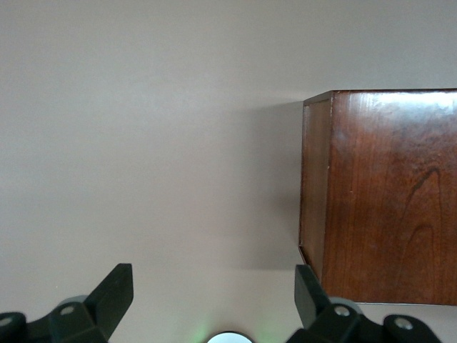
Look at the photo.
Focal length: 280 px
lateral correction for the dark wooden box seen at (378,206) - Right
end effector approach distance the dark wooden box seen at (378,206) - 10 inches
